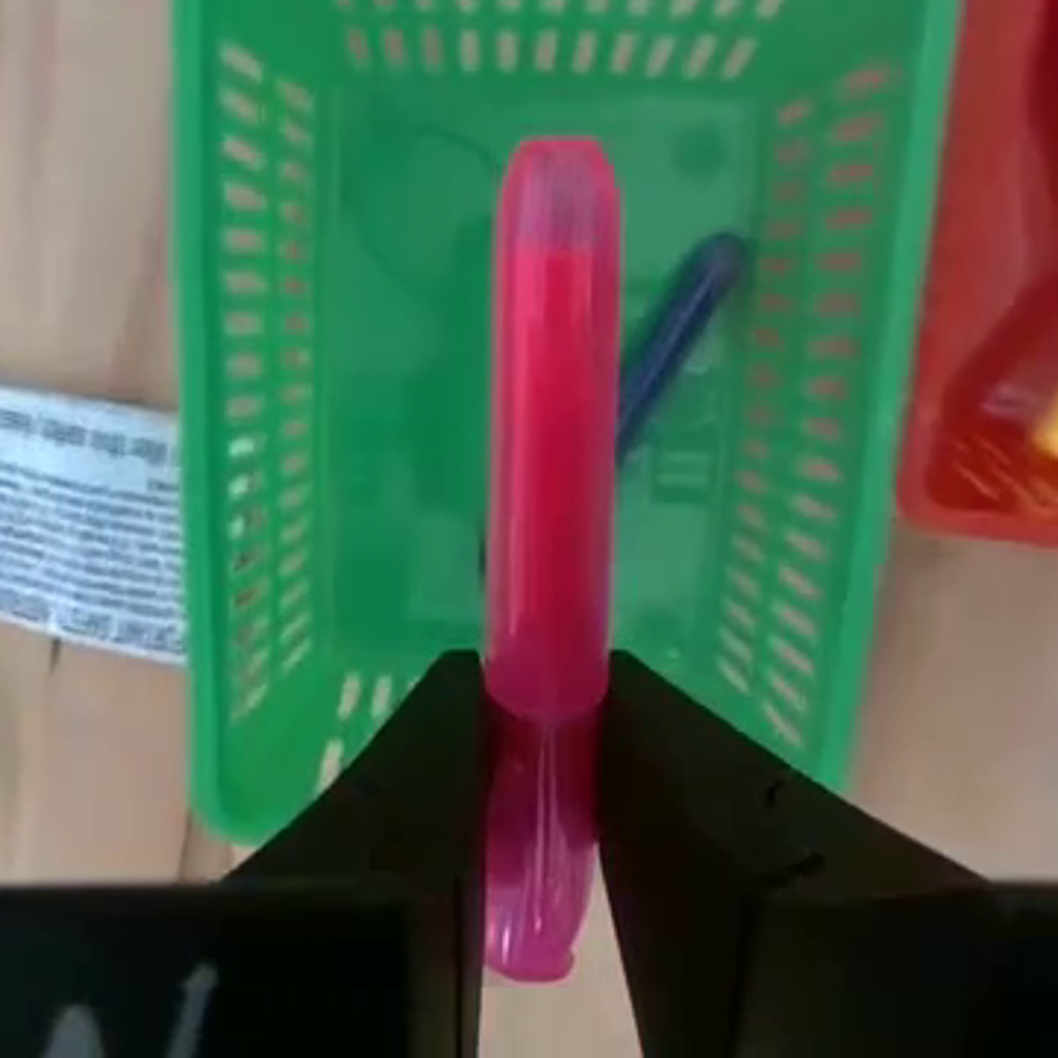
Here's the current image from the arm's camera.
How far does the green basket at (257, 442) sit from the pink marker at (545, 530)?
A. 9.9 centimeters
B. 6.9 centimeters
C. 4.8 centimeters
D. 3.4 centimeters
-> A
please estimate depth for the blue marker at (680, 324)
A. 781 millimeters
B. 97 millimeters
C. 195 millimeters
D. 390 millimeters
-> C
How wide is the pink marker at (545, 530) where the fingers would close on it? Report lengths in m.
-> 0.012 meters.
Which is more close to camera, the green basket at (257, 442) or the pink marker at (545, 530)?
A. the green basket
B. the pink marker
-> B
